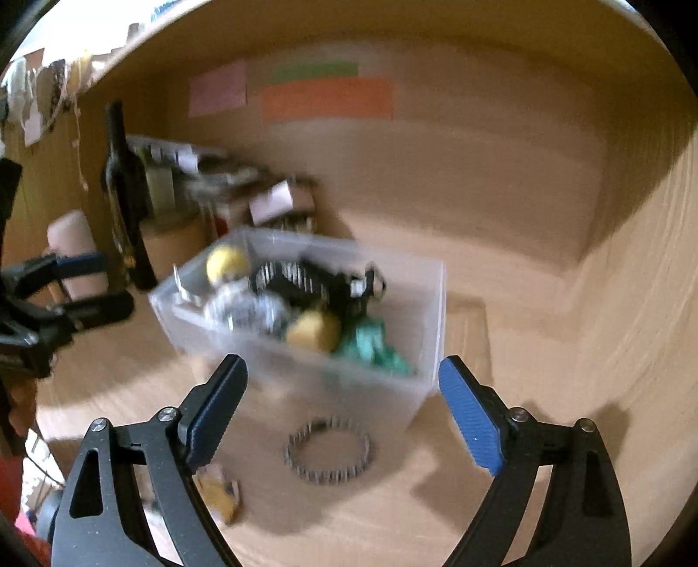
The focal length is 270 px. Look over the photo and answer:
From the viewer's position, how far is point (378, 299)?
0.308 meters

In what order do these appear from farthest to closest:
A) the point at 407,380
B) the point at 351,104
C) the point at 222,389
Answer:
the point at 351,104, the point at 407,380, the point at 222,389

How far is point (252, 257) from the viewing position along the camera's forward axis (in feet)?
1.111

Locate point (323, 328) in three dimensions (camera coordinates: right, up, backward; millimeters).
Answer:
(-14, -32, -212)

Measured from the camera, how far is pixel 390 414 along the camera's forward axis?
0.575ft

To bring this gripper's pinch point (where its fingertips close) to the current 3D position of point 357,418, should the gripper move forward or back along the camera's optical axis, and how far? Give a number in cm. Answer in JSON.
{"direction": "forward", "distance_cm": 6.7}

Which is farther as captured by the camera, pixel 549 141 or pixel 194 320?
pixel 549 141

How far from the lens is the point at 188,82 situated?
329mm

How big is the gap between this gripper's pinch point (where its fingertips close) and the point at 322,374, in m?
0.044

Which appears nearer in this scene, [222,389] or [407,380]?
[222,389]

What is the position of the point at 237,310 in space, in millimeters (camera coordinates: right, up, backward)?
(-86, -18, -212)

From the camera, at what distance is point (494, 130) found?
24.8 centimetres

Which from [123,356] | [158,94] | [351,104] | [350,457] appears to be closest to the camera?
[350,457]

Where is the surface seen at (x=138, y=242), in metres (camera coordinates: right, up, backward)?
(-0.279, 0.064, -0.291)

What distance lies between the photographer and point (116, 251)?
363 mm

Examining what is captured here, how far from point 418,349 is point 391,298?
68 mm

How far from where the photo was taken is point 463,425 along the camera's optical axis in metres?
0.080

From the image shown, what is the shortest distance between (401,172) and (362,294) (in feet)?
0.652

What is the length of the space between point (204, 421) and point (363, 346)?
162mm

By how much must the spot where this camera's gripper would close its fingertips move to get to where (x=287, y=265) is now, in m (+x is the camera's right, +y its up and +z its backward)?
(-0.039, 0.053, -0.061)

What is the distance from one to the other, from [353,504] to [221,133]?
529mm

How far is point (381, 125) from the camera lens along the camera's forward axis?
301mm

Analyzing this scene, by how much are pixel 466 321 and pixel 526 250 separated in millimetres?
148

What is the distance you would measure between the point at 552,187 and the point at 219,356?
430 millimetres

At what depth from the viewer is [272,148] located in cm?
37.0

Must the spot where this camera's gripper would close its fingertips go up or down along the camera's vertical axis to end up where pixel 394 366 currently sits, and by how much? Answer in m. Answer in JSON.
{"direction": "down", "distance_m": 0.029}

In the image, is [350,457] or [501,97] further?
[501,97]
